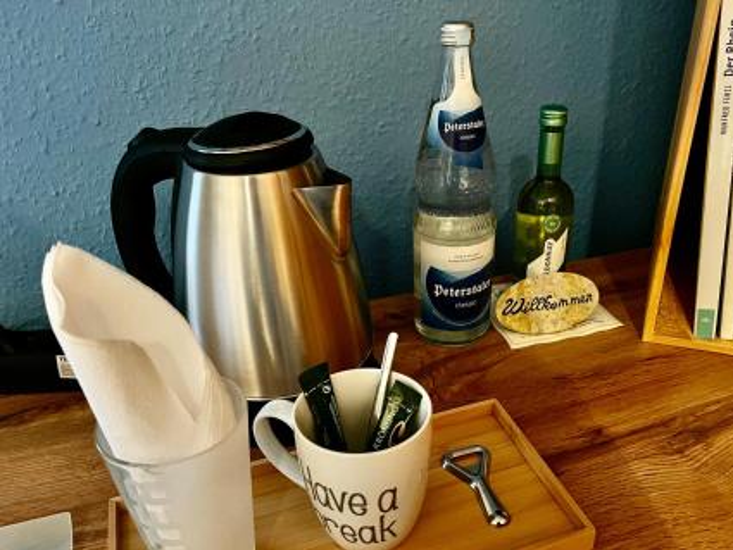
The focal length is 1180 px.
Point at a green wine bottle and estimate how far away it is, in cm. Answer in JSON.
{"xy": [545, 204], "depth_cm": 107.6}
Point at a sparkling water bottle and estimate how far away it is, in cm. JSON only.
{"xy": [456, 206], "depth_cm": 107.5}
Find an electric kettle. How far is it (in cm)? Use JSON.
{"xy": [249, 247], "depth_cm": 86.6}
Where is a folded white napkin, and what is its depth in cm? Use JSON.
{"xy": [133, 361], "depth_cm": 70.2}
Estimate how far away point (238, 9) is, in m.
1.001
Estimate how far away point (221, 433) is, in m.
0.741
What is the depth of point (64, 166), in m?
1.012
